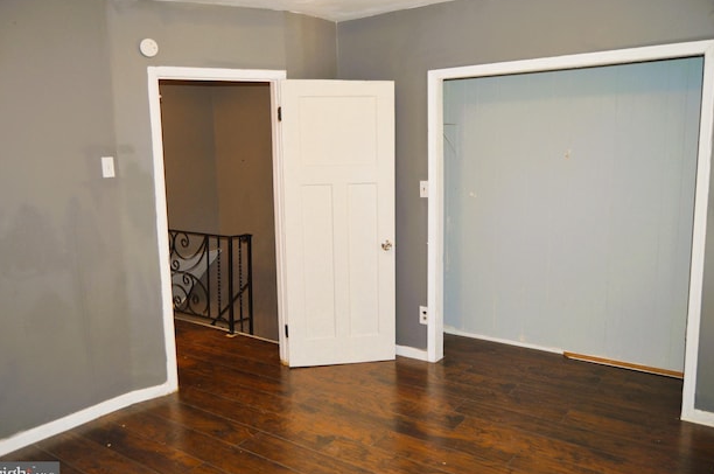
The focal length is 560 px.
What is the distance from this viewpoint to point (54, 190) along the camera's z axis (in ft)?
9.89

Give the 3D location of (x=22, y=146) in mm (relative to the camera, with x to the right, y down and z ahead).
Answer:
(-1730, -468, 2867)

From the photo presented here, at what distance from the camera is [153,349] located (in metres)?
3.55

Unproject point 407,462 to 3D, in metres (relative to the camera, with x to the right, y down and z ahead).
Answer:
(0.25, 1.11, 2.73)

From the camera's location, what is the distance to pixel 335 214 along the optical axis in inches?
153

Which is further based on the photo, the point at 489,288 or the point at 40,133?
the point at 489,288

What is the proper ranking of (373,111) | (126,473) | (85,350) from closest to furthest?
(126,473) < (85,350) < (373,111)

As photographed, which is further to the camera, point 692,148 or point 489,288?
point 489,288

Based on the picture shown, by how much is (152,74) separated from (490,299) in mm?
2977

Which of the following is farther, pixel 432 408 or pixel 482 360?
pixel 482 360

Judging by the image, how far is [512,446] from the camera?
288cm

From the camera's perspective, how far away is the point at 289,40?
12.5 ft

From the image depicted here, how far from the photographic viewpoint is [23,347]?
115 inches

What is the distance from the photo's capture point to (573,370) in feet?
12.7

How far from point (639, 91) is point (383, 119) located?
169 centimetres

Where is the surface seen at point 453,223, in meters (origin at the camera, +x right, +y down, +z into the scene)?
(0.80, -0.11, 4.61)

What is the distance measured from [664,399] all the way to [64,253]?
3.62 m

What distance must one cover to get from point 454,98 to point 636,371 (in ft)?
7.91

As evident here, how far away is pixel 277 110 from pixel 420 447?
7.61 feet

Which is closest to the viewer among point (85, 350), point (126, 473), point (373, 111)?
point (126, 473)

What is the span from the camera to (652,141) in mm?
3658

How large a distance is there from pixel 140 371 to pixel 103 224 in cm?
97

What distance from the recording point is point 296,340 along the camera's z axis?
3.95 metres
